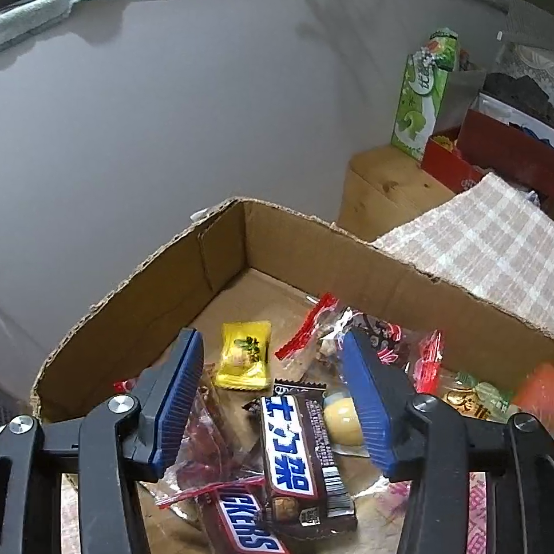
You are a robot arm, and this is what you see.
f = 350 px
### If this photo were printed on clear film and viewed from the front, would the yellow ball be on the left or right of the yellow candy packet seen at 244,355?
right

### If you stuck a marker halfway between the yellow candy packet seen at 244,355 and the yellow ball, which side of the marker would the yellow candy packet seen at 244,355 be on, right or left?
left

### Would turning the camera to the left make the cardboard box seen at 143,323 drift toward the edge of the frame?
no

